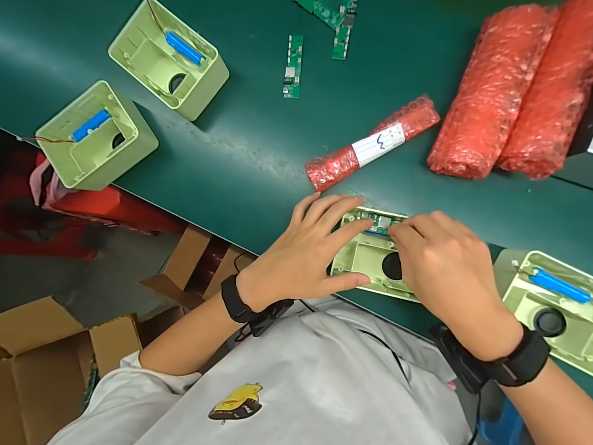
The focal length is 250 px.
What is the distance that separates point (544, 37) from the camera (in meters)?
0.294

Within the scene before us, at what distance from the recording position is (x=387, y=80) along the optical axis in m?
0.379

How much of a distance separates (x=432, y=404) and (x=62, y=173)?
612mm

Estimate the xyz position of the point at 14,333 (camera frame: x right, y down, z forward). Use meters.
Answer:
(-0.682, 0.269, 0.607)

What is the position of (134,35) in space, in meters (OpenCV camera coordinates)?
(-0.243, -0.280, 0.377)

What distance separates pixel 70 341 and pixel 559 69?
113.7 centimetres

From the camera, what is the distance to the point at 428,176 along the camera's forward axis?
362mm

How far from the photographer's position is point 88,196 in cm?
67.0

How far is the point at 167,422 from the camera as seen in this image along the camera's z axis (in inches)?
9.59

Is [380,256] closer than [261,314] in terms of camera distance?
No

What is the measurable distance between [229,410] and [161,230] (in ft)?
3.450

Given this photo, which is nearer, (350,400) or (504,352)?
(504,352)

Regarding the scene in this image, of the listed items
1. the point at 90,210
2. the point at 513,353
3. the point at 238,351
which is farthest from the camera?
the point at 90,210

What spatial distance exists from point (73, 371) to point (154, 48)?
3.050 feet

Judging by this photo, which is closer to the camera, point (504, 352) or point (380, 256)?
point (504, 352)

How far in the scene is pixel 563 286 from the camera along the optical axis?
1.047 feet

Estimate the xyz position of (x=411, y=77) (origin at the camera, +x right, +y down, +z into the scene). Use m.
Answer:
(0.169, -0.214, 0.370)

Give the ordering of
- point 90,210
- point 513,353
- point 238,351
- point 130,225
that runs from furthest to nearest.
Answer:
point 130,225 > point 90,210 > point 238,351 > point 513,353

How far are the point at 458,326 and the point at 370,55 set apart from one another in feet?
1.242

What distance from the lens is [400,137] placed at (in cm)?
34.9

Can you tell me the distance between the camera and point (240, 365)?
0.329 m

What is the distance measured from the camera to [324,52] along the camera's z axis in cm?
37.5

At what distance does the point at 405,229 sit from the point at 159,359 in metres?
0.356
